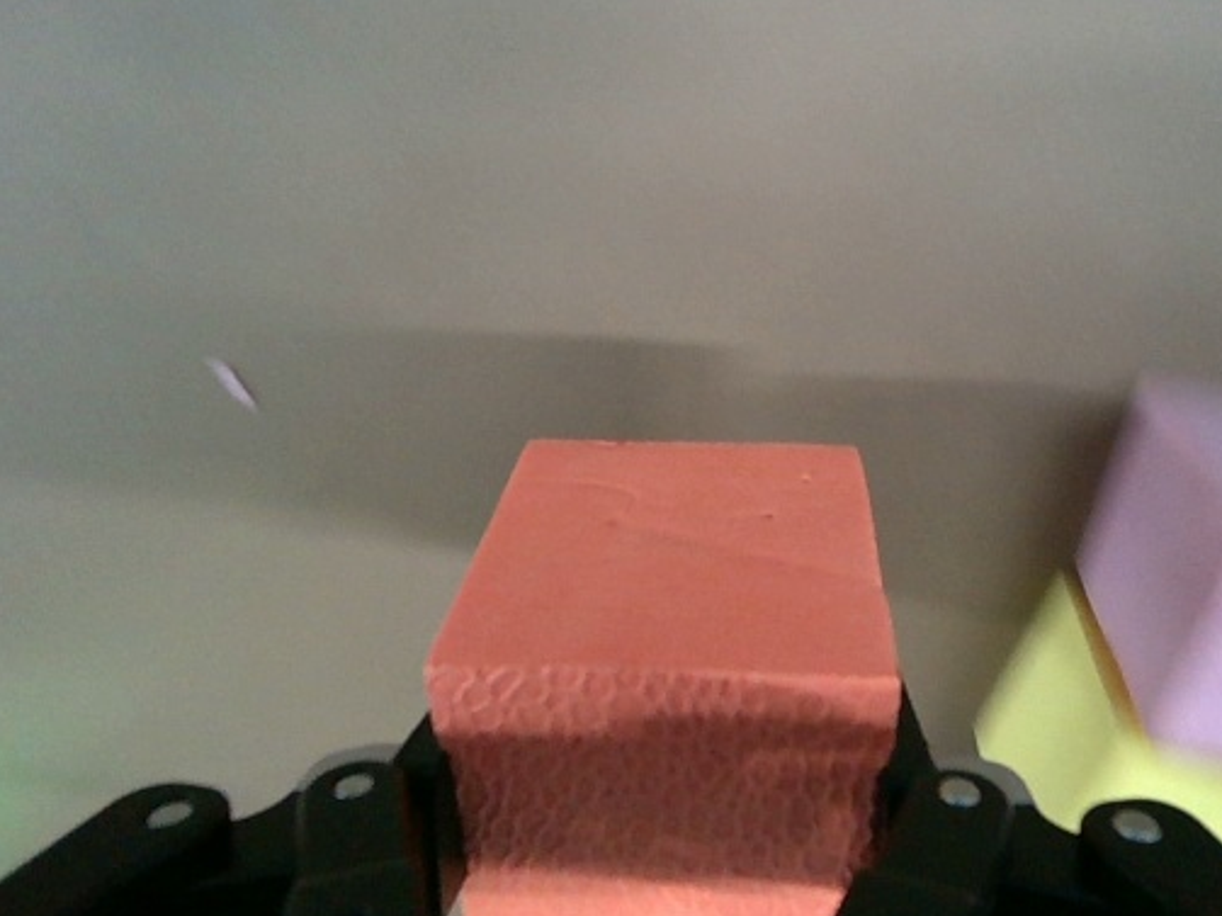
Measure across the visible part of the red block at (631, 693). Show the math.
Real span: about 5.7 cm
Edge pixels: (428, 693), (897, 693)
Span in the image = 897 - 428 = 469 px
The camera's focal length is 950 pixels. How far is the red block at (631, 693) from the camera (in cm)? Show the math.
Depth = focal length * real span / span in the image = 950 * 5.7 / 469 = 11.5 cm
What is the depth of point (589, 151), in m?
0.217
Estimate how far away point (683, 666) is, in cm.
11.3
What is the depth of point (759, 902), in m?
0.125
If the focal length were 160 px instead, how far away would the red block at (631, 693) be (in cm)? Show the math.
Depth = focal length * real span / span in the image = 160 * 5.7 / 469 = 1.9 cm
